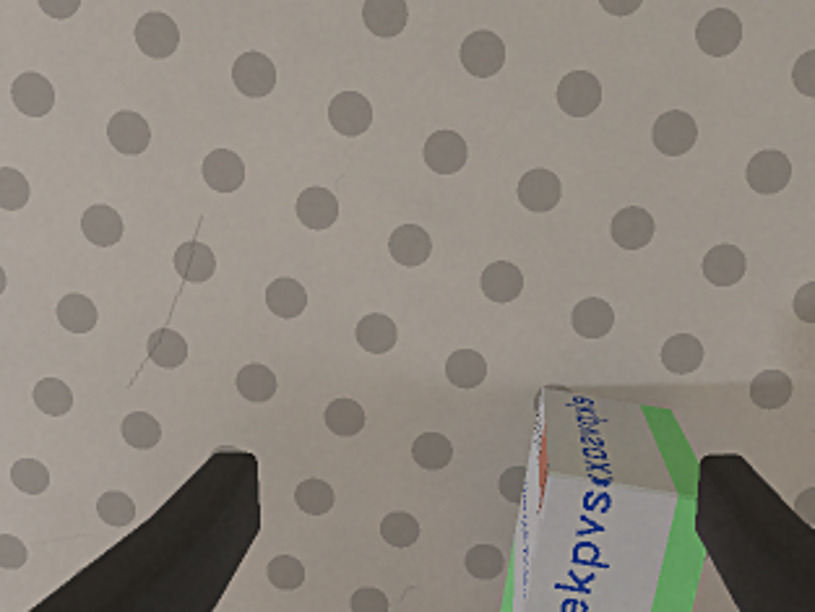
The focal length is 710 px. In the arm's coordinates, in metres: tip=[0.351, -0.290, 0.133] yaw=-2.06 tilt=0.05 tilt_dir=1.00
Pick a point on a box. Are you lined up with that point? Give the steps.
Box: at (597, 587)
Where the gripper would land: (494, 366)
Gap right in the picture ~ 0.026 m
Gap up in the picture ~ -0.035 m
Picture right, in the arm's axes = (cos(yaw), sin(yaw)) = (cos(-2.06), sin(-2.06)) = (-0.470, -0.883)
Picture up, in the arm's axes = (-sin(yaw), cos(yaw)) = (0.883, -0.470)
Move = gap right * picture right + gap up * picture up = 0.026 * (-0.470, -0.883) + (-0.035) * (0.883, -0.470) = (-0.043, -0.007) m
Target = tip + move = (0.351, -0.290) + (-0.043, -0.007) = (0.308, -0.297) m
Length of the move = sqrt((-0.043)**2 + (-0.007)**2) = 0.044 m
Lined up (within 0.02 m)? 0.044 >= 0.02, so no
